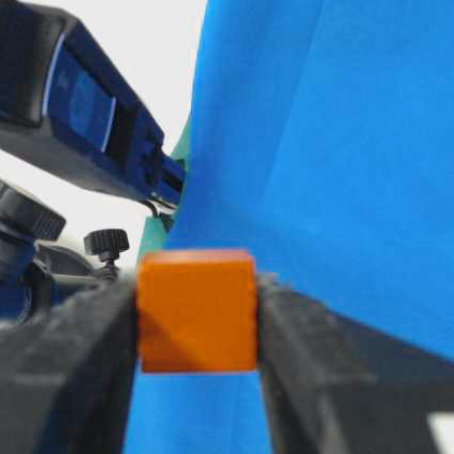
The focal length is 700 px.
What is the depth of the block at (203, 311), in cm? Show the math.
Physical size ≈ 2.2 cm
Opposite edges: (138, 311), (255, 311)
Size in pixels = 255 - 138 = 117 px
Distance from the camera = focal length * physical size / size in pixels = 700 * 2.2 / 117 = 13.2 cm
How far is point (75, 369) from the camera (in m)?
0.098
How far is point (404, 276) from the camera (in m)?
0.385
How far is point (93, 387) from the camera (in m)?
0.108
